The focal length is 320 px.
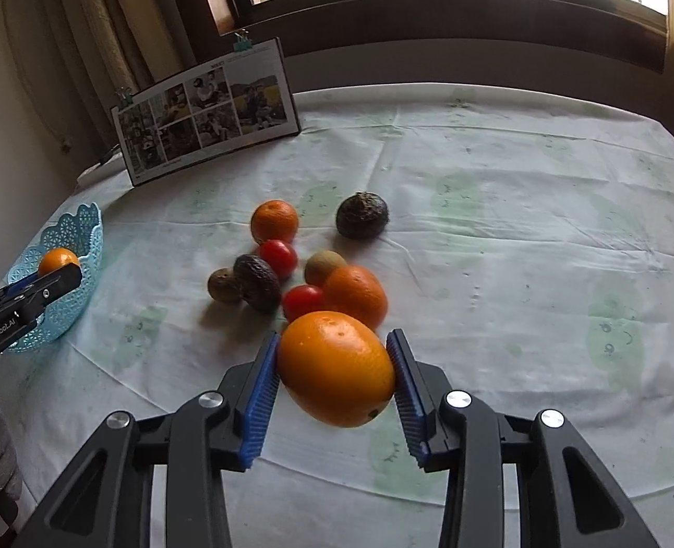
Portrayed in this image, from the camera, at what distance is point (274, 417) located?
161 millimetres

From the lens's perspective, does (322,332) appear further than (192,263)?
No

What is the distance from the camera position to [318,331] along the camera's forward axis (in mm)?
101

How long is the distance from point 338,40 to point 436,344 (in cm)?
73.2

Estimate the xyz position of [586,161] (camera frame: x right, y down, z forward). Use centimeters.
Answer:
(26.1, -11.3, 24.4)

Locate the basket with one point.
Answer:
(89, 257)

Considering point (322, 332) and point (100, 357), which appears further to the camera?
point (100, 357)

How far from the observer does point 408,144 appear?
318 mm

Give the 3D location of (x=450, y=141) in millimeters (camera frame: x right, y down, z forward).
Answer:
(124, -142, 309)

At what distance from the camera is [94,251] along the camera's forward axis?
24.3 cm

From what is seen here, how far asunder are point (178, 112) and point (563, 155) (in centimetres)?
49.8

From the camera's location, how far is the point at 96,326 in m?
0.24

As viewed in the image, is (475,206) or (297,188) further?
(297,188)

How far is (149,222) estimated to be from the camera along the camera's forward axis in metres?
0.34

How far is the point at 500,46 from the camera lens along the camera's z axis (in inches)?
19.25

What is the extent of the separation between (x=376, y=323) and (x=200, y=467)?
0.421 ft

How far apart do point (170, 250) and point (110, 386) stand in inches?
5.76

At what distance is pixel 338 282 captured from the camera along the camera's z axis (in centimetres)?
17.0
